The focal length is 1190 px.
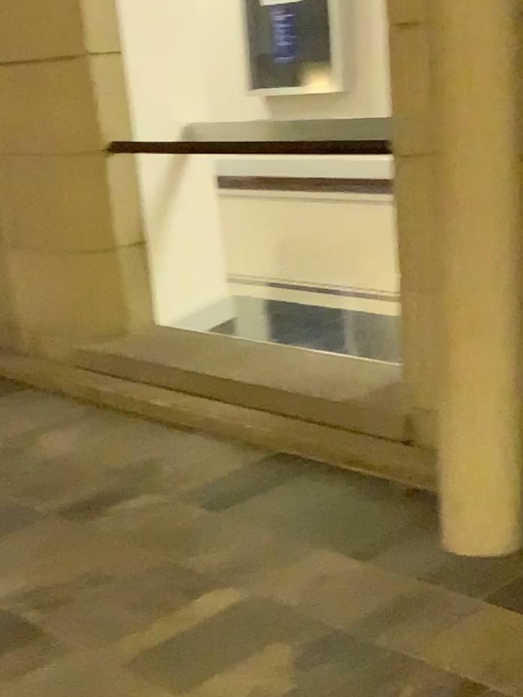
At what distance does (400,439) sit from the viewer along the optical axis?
12.7 feet

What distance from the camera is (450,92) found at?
9.32 ft

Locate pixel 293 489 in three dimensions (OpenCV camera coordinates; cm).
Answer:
(10, 45, 374)

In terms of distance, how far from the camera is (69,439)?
440 centimetres

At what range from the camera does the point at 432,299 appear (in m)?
3.17

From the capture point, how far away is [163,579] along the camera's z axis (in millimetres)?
3173

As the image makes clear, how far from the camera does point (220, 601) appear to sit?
9.90 ft

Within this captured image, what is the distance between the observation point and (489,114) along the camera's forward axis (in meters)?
2.86

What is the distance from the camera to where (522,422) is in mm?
3537

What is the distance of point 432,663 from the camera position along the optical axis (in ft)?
8.66

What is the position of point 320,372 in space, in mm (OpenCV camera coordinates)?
(218, 90, 4410)
